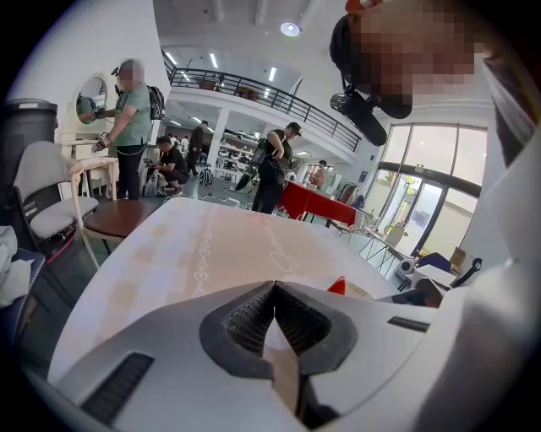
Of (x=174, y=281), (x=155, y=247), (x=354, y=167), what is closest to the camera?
(x=174, y=281)

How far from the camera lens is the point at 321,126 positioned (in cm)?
409.0

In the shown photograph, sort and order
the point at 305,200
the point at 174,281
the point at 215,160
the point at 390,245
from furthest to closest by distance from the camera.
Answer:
the point at 215,160
the point at 305,200
the point at 390,245
the point at 174,281

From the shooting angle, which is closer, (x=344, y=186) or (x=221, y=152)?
(x=221, y=152)

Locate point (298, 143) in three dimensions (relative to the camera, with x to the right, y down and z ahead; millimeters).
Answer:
(1309, -3719, 5735)

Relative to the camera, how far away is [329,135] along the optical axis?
4303mm

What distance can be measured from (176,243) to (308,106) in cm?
575.6

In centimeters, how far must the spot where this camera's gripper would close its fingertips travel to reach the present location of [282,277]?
11.5

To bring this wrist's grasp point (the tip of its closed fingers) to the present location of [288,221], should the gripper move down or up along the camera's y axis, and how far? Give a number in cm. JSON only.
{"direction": "up", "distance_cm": 4.2}

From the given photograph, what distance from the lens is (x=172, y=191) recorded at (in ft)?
6.097

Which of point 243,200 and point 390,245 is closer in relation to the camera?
point 390,245

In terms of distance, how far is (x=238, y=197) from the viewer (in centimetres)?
287.4

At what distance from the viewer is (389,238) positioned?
87.7 cm

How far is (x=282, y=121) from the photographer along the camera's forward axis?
368.4 cm

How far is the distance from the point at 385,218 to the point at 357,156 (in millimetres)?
2855

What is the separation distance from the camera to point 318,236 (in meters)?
0.434

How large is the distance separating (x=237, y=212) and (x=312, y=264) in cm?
26.9

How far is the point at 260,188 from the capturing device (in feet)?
5.795

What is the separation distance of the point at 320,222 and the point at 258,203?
1.480 meters

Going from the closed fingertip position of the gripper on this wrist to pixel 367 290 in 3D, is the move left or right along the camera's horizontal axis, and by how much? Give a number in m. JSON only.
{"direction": "right", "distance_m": 0.216}

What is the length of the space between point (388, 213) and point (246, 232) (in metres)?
5.001

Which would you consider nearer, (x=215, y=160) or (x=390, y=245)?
(x=390, y=245)

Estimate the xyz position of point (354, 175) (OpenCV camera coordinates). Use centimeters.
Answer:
(338.5, -179.4, 457.9)

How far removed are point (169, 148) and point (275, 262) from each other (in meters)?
2.295

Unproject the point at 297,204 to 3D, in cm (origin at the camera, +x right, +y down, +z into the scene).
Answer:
(27.1, -15.2, 138.0)

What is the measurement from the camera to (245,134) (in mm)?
3798

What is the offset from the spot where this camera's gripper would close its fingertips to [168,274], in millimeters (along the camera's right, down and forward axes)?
(-150, 24, 27)
